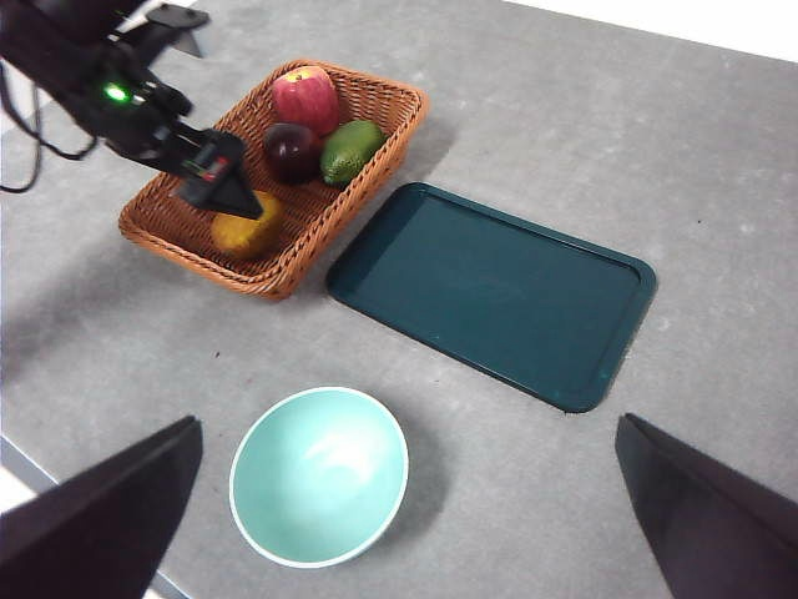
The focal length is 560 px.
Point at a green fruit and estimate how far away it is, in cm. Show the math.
Position in the image: (352, 149)
Endpoints: (323, 179), (372, 121)
Span in pixels = √((372 - 323)² + (179 - 121)²) = 76 px
Actual span ≈ 7.7 cm
Depth = focal length × actual span / span in pixels = 560 × 7.7 / 76 = 56.7 cm
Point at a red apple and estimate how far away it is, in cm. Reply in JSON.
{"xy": [308, 94], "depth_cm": 57.9}
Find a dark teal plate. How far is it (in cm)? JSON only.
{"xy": [493, 291], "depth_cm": 50.5}
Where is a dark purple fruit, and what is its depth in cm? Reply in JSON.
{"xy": [289, 150], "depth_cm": 55.7}
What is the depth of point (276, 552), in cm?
35.6
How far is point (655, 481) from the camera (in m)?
0.10
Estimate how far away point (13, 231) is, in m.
0.62
